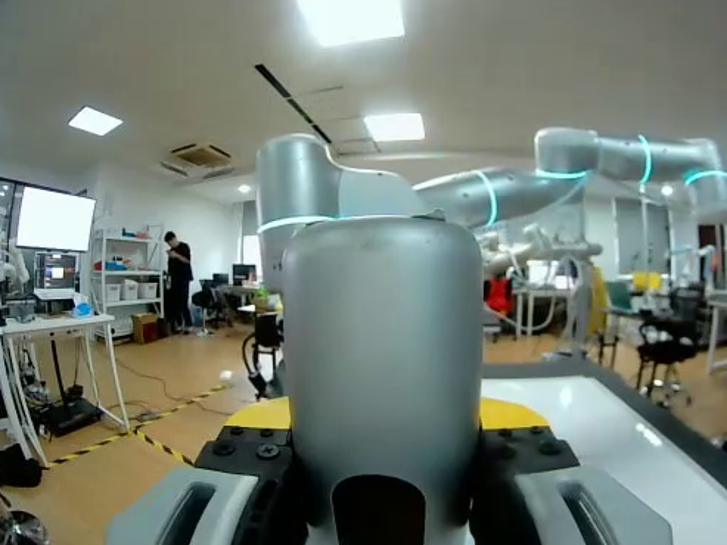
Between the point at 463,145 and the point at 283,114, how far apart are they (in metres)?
2.21

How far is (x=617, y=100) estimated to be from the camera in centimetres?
186.0

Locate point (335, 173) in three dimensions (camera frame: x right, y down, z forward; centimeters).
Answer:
(-3.7, -12.5, 38.0)

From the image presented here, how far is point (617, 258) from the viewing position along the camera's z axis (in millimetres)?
3724

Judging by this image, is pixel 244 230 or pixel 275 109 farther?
pixel 244 230

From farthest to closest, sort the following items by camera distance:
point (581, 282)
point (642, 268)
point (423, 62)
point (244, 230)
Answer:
point (244, 230), point (642, 268), point (423, 62), point (581, 282)

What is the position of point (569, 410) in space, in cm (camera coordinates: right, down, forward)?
(36.9, 25.7, 43.8)

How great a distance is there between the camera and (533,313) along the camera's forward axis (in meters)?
4.00

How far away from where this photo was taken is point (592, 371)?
61.2 cm

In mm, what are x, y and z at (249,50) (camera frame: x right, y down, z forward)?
(-881, -1614, 1764)

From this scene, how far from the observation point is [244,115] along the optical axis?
2.78 metres

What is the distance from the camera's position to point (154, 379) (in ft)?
7.69

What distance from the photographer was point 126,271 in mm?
3444

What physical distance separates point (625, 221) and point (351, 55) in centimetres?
464.8

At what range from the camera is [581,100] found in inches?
81.40

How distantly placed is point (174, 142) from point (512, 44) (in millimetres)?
3725

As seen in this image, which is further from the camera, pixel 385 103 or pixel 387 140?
pixel 387 140

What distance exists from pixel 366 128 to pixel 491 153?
1.71m

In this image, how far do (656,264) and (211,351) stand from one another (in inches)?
251.28

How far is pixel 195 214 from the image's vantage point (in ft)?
16.21

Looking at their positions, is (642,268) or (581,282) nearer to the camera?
(581,282)

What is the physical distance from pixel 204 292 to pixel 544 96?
17.185ft

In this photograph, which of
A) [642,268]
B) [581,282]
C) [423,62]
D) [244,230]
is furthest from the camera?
[244,230]
